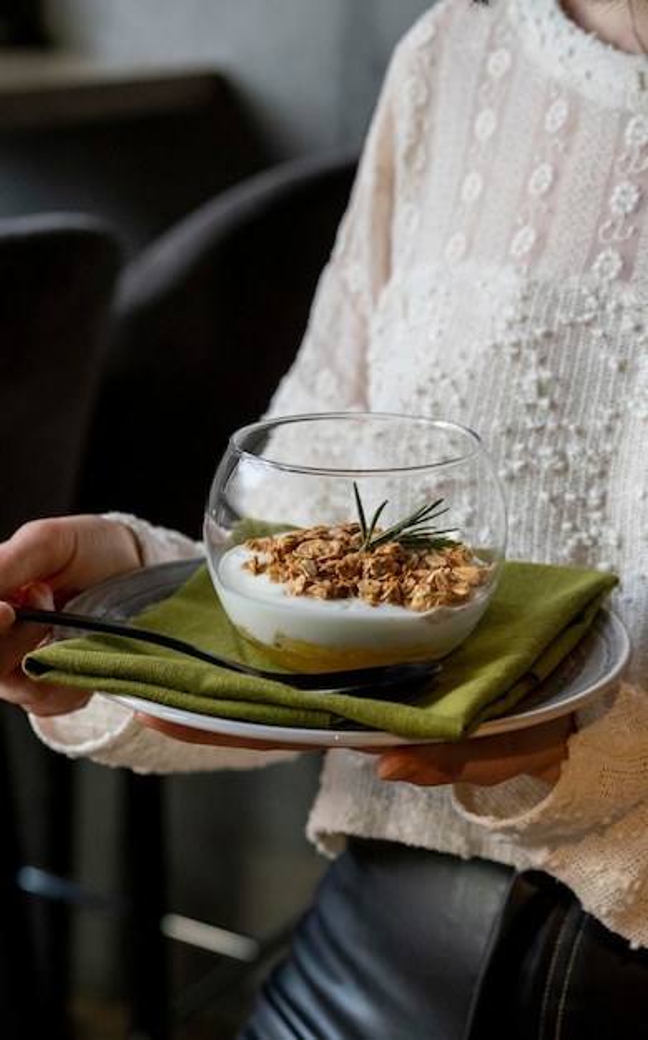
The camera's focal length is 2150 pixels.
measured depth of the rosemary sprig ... 37.9 inches.
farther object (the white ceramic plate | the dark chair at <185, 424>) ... The dark chair.
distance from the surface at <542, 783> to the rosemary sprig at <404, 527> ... 6.2 inches.
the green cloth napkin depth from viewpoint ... 34.6 inches.
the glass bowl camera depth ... 37.7 inches.
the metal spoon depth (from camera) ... 36.8 inches.
